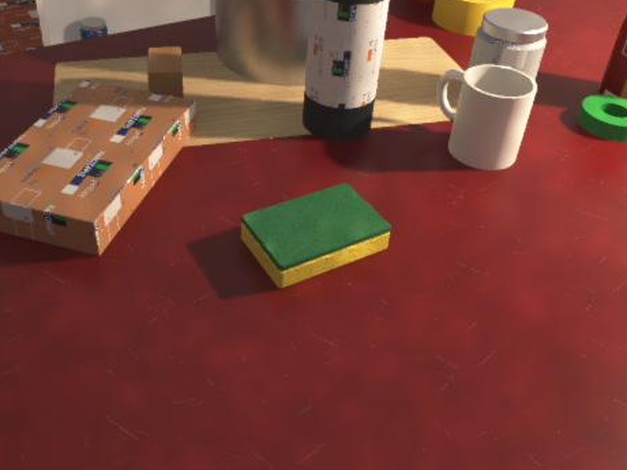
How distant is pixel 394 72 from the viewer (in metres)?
0.82

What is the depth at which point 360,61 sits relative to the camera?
25.00 inches

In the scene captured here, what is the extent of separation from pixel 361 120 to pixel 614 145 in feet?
0.91

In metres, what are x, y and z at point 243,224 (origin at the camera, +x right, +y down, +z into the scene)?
(-0.059, -0.010, 0.549)

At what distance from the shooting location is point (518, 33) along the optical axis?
0.70 meters

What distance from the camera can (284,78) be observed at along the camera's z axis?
2.522 feet

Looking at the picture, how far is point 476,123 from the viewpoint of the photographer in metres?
0.64

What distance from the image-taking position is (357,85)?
652mm

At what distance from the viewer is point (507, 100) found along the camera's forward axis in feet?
2.03

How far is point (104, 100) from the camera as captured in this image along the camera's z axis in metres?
0.66

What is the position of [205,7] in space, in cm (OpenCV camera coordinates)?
(-35.7, -75.4, 210.4)

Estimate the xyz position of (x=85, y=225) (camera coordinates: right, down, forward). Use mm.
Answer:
(-182, -8, 517)

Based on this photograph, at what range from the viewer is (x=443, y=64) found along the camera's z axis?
847 mm
